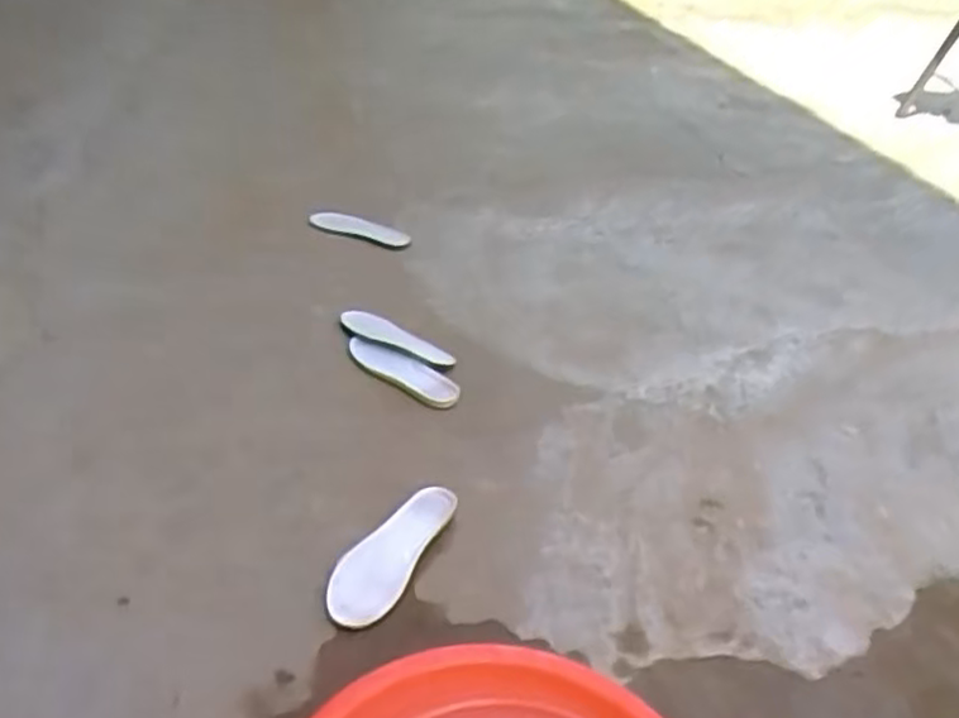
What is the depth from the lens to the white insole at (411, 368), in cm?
132.4
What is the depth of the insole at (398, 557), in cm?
98.9
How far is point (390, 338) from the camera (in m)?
1.376
